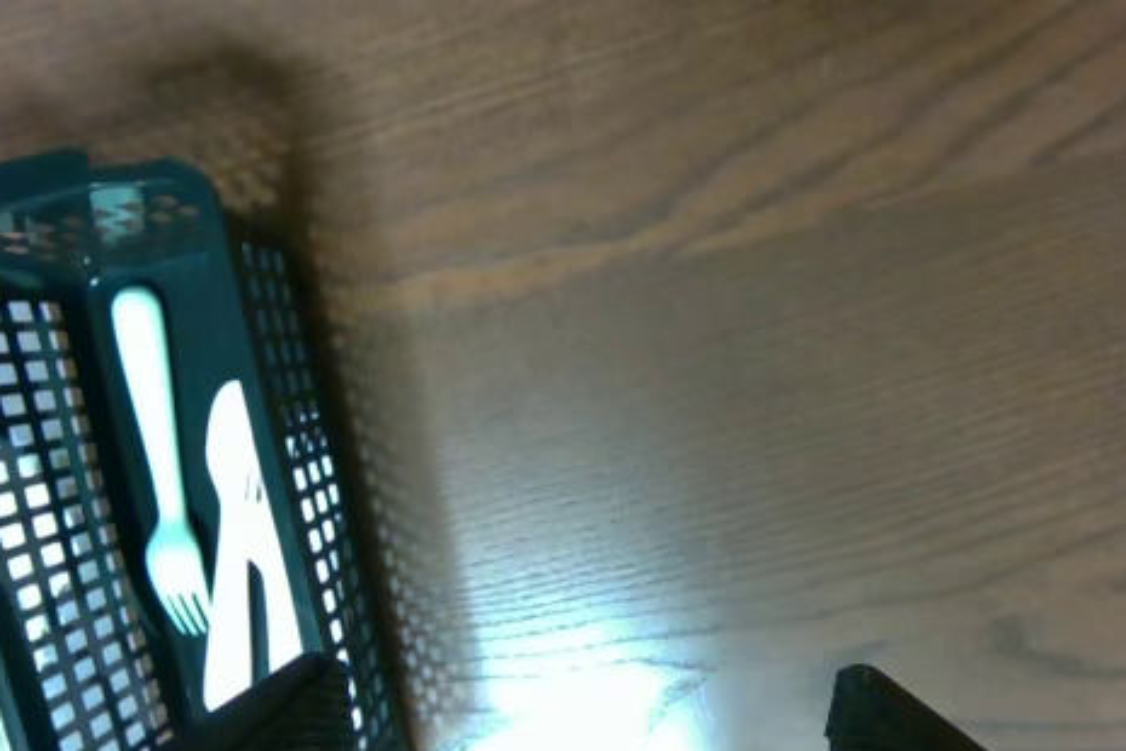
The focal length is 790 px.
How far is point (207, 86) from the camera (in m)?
0.335
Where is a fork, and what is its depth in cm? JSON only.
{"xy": [173, 560], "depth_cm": 34.8}
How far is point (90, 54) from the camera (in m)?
0.338
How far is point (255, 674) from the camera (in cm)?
35.7
